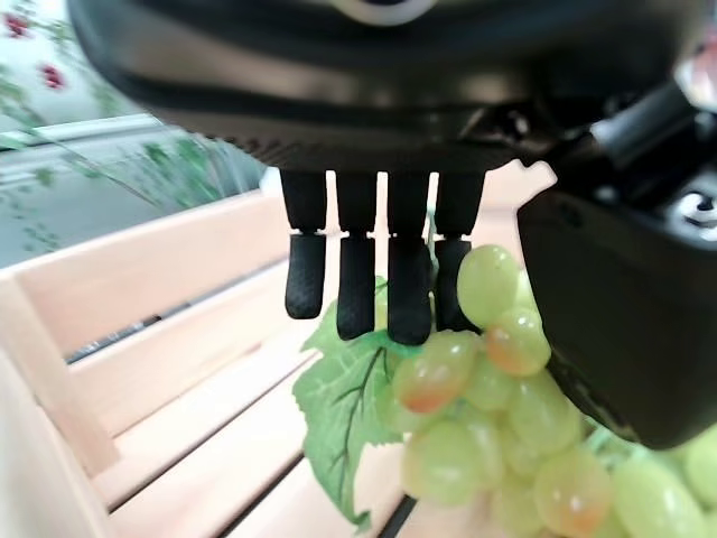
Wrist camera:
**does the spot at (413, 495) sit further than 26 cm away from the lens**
Nope

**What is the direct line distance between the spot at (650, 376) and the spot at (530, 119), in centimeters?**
5.8 cm

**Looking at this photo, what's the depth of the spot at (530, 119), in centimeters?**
5.2 cm

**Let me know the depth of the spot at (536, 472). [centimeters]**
10.9 cm

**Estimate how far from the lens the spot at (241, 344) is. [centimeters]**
29.8 cm

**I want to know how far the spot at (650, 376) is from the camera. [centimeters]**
7.0 cm

